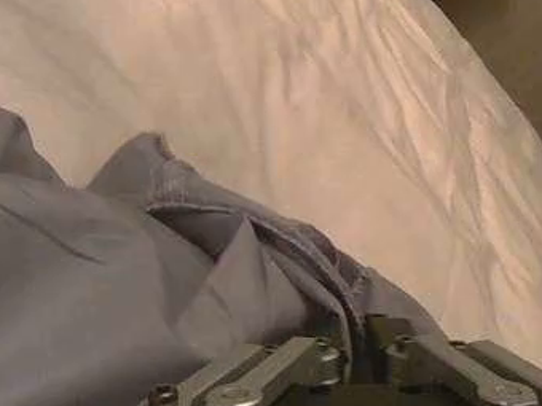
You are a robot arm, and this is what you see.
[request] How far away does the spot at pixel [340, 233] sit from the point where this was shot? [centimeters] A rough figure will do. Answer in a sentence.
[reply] The spot at pixel [340, 233] is at a depth of 49 cm.
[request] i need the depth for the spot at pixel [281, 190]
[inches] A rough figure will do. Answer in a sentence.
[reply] The spot at pixel [281, 190] sits 19 in from the camera.
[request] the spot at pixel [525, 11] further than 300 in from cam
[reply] No.
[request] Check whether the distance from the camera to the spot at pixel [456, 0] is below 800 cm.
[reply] Yes.
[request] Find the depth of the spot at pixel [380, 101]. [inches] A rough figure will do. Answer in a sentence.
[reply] From where the picture was taken, the spot at pixel [380, 101] is about 29 in away.
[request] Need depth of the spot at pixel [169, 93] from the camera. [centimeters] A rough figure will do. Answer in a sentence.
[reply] The camera is separated from the spot at pixel [169, 93] by 43 cm.
